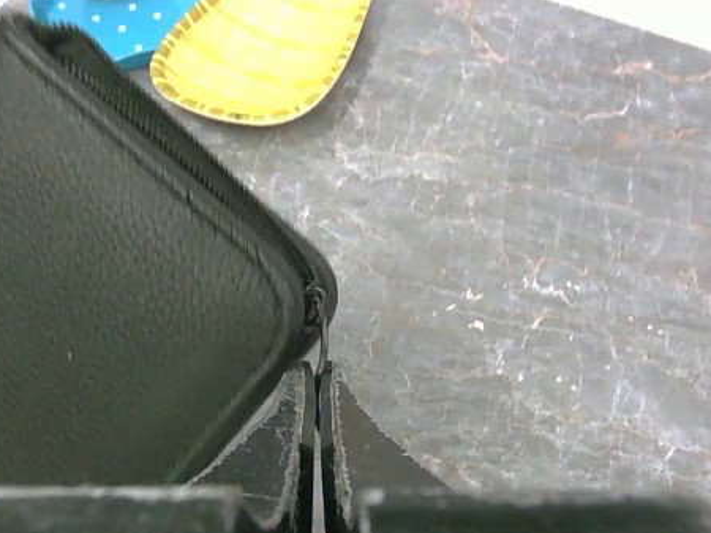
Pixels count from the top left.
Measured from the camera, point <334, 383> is 12.7 cm away.
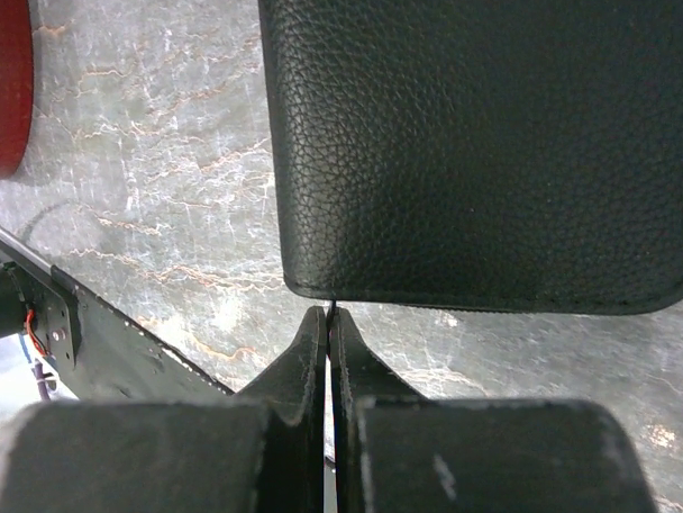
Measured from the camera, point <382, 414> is 3.4 cm away.
